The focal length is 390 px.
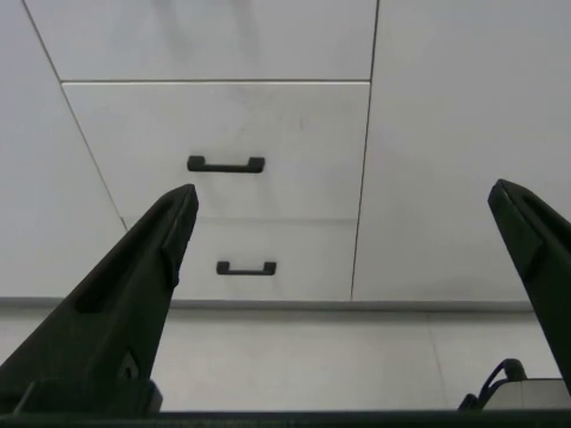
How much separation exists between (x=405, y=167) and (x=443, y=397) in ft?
1.485

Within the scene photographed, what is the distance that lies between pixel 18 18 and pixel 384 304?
730mm

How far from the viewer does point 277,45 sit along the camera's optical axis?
1.438 ft

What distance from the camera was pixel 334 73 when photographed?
1.480 feet

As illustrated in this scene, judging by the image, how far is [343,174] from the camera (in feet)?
1.771

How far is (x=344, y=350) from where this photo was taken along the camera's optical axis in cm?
75.8

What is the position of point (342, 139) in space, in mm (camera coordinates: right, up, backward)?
(74, 97, -506)

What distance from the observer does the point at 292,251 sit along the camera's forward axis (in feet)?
2.113

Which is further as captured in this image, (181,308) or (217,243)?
(181,308)

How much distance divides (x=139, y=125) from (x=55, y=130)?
0.378 ft

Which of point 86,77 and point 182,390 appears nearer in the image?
point 86,77

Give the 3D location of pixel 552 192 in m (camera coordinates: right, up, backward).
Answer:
(0.390, 0.032, -0.533)

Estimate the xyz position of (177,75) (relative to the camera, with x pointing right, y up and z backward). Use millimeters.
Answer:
(-126, 164, -471)

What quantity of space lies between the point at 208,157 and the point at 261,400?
452mm

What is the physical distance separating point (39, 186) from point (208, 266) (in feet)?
0.905

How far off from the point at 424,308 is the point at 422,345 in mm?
80

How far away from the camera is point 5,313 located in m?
0.856

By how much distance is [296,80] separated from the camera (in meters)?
0.463

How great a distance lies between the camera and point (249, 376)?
2.412 feet

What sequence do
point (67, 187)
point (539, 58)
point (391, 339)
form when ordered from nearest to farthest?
point (539, 58)
point (67, 187)
point (391, 339)

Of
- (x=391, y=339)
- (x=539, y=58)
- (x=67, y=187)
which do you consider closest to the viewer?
(x=539, y=58)

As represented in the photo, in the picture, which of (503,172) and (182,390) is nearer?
(503,172)

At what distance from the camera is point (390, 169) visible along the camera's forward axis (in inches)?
20.87
